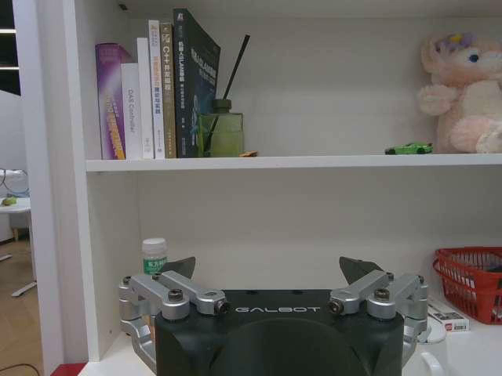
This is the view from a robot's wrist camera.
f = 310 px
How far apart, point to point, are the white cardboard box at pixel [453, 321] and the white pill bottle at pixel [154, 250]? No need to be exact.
0.58 meters
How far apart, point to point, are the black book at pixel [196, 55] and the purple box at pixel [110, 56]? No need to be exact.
0.15 meters
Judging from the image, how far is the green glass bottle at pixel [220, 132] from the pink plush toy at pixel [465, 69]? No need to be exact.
0.52 meters
